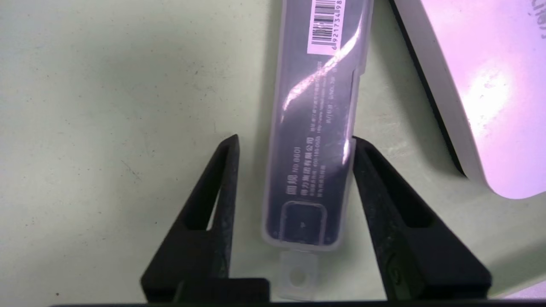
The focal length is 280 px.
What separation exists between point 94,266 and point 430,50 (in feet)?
0.603

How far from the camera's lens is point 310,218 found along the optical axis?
0.387ft

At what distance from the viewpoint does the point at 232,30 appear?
0.409 feet

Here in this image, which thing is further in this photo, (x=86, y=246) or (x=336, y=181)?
(x=86, y=246)

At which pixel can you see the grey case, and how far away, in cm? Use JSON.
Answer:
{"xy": [314, 127], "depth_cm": 11.3}

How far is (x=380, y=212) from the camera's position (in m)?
0.097

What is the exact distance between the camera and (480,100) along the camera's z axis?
0.305 feet

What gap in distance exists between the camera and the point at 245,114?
128mm

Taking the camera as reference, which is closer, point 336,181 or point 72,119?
point 336,181

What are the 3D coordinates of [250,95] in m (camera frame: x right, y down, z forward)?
(-0.010, -0.028, 0.127)

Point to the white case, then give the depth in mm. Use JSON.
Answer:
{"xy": [491, 94], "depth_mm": 92}

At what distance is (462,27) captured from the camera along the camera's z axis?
9.0 cm

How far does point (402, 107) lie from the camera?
0.404 ft

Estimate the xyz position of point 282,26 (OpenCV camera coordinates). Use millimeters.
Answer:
(4, -53, 112)

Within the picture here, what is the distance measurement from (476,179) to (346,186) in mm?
50

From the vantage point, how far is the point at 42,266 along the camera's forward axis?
0.473 ft

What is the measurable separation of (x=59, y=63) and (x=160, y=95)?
0.053 metres

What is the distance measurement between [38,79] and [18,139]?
0.032 meters
